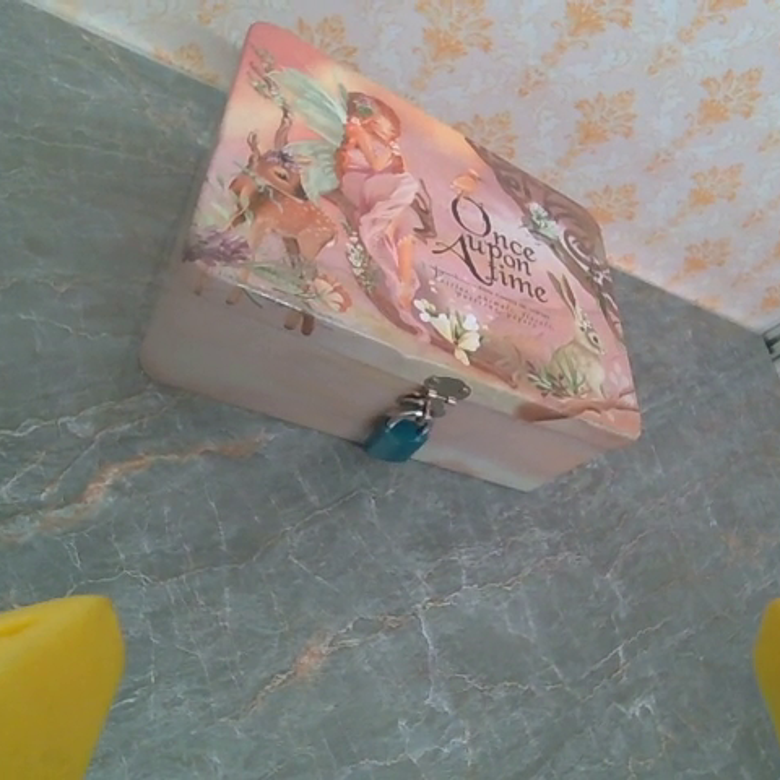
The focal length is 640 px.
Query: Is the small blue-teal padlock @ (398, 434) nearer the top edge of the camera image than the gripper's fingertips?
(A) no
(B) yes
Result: B
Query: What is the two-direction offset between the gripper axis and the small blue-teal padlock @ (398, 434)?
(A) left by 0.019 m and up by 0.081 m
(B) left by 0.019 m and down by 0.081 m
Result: B
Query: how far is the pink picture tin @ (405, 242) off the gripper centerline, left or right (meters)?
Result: left by 0.016 m
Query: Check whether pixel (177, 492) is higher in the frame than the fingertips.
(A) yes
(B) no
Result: A
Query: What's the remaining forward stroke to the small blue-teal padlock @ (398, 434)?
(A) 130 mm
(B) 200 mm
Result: B
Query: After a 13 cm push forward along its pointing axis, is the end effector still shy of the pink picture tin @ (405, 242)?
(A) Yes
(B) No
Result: A
